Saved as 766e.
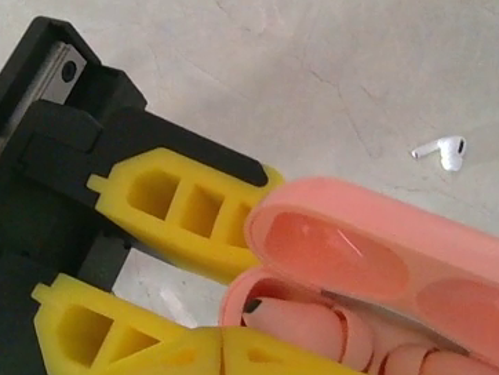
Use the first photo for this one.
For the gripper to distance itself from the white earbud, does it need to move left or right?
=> left
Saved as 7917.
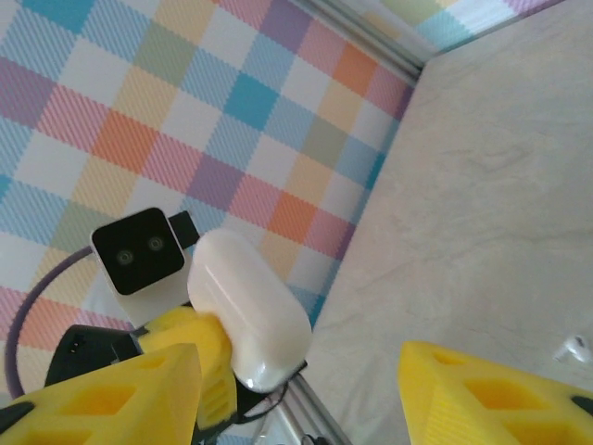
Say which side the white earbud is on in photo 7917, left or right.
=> right
